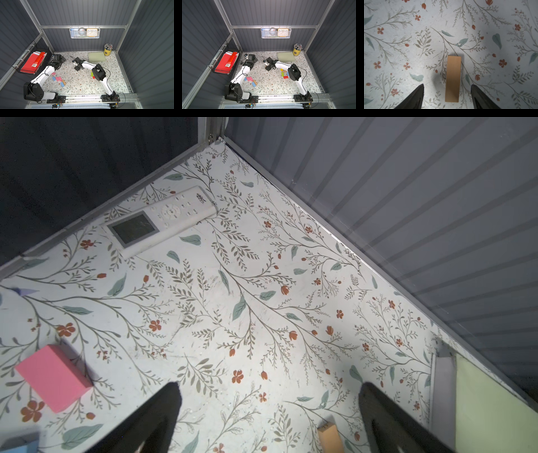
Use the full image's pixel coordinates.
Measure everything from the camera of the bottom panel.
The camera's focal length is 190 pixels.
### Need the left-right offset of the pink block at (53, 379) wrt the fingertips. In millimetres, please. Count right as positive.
-219

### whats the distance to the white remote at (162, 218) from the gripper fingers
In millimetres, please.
282

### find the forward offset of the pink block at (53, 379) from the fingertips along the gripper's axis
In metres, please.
0.068

